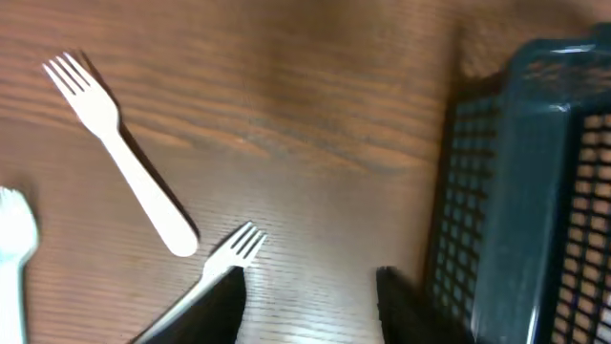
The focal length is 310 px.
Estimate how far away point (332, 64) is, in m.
0.233
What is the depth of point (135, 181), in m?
0.227
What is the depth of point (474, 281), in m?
0.193
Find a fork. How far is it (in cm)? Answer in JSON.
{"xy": [90, 100], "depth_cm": 21.8}
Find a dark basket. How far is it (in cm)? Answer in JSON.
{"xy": [518, 276], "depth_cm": 26.1}
